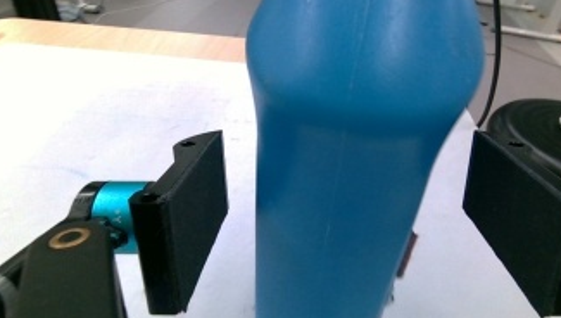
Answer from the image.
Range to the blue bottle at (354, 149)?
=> 0.087m
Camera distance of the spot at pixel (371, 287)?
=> 0.118m
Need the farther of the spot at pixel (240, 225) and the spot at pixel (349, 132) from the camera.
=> the spot at pixel (240, 225)
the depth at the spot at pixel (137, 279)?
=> 0.213m
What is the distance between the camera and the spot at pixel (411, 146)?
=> 0.087m
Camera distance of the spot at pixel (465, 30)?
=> 0.082m
